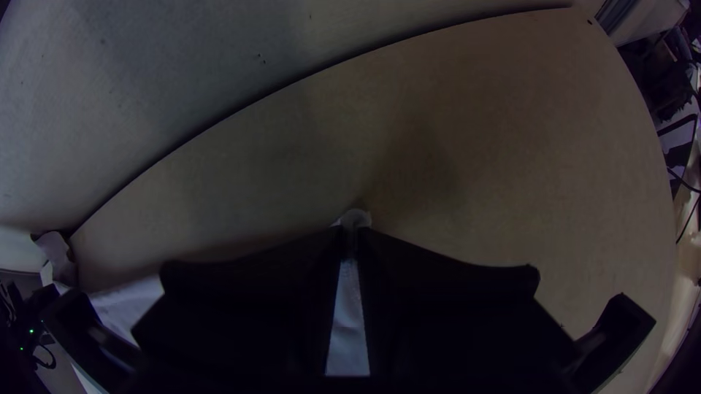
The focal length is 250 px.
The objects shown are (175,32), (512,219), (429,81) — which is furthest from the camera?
(429,81)

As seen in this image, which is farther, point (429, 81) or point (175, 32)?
point (429, 81)

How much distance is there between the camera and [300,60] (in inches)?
5.52

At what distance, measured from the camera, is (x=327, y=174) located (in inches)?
4.87

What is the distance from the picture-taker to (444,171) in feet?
0.38

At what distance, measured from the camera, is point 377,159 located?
0.400 ft

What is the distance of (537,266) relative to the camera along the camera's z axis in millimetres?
98

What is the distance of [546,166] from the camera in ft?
0.35

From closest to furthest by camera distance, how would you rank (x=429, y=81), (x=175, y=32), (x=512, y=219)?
(x=175, y=32)
(x=512, y=219)
(x=429, y=81)

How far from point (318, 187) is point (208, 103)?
9.3cm

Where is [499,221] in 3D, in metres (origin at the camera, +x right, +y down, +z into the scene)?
(0.074, 0.027, 0.107)

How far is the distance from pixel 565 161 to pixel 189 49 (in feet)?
0.70

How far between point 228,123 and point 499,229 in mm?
162

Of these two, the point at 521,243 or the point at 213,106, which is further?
the point at 213,106

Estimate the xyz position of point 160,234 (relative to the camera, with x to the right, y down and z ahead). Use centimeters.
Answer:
(-13.0, 4.7, 13.3)

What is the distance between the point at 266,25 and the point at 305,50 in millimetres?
32

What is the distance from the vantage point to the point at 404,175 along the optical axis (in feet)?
0.39

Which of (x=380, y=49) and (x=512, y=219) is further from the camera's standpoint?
(x=380, y=49)

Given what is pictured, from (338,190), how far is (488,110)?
9.0 centimetres

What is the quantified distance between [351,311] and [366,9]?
0.506 ft

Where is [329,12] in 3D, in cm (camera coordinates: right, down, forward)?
(-1.0, -8.1, 11.3)

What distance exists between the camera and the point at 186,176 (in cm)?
13.7

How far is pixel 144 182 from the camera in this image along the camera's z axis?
14.4cm
